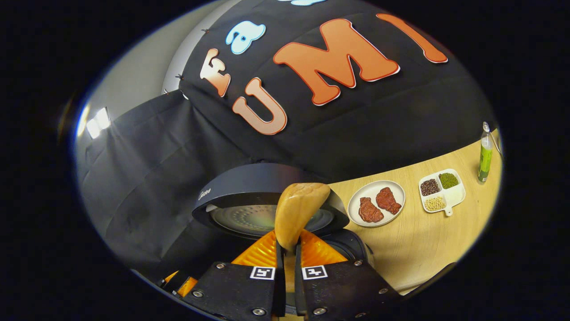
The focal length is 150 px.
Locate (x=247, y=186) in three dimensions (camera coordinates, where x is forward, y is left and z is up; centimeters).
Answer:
(11.7, 3.2, -2.5)

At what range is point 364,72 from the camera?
1.053ft

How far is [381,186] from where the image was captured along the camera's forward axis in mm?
439

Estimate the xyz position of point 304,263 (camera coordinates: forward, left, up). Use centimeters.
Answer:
(7.4, -1.3, -7.9)

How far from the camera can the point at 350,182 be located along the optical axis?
0.612 m

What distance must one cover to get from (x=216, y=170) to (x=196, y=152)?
0.188 metres

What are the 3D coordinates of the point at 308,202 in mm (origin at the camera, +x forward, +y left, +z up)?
(88, -15, -31)

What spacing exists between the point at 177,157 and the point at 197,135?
21.5 centimetres

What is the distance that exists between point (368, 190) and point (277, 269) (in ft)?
1.711

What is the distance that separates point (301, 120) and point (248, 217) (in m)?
0.477

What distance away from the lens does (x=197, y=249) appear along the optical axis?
0.622 metres

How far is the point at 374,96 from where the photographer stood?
1.187ft

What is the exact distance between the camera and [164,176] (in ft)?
2.046

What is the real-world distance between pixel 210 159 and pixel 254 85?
571 millimetres

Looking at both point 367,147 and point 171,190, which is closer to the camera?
point 367,147

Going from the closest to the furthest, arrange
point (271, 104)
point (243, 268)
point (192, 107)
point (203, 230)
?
point (243, 268), point (271, 104), point (203, 230), point (192, 107)

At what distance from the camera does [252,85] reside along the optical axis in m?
0.553

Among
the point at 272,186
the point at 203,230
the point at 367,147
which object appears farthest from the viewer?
the point at 203,230

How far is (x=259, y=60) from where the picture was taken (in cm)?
44.8

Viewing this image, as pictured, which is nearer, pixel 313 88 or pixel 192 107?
pixel 313 88

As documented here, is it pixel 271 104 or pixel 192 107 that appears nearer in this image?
pixel 271 104

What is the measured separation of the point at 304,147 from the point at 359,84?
1.306ft

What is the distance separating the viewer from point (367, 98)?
38.1 centimetres
